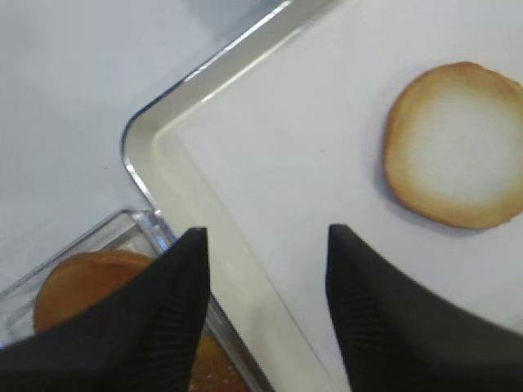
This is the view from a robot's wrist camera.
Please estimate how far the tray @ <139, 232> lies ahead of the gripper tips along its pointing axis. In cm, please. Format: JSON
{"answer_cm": 12.2}
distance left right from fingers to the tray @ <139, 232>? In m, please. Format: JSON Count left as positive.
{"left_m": 0.078}
